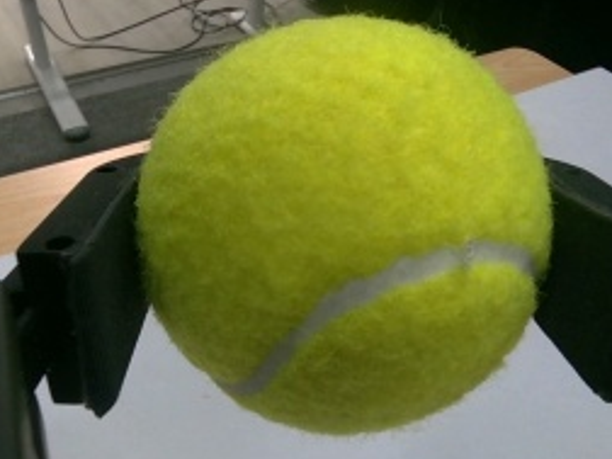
camera to point 343,224 distance pls
Tell me briefly.

In camera coordinates, point 343,224 has a depth of 0.07 meters.

Estimate the distance from the camera to point 404,1. Tell me briefly.

Measured from the camera, point 404,1 is 1.73 meters away.

Report the depth value at point 129,3. Tell me briefly.

The range from the camera to point 129,3 is 2.20 meters.

What's the depth of point 149,30 in this frame? Tell me briefly.

Looking through the camera, point 149,30 is about 2.04 meters away.

Need to know the nearer one: point 550,37 or point 278,13. Answer in a sentence.

Between point 550,37 and point 278,13, the one that comes first in depth is point 550,37.

How far does point 78,71 lie from the point of view of this shot? Answer in a sentence.

As far as I can tell, point 78,71 is 1.77 meters from the camera.

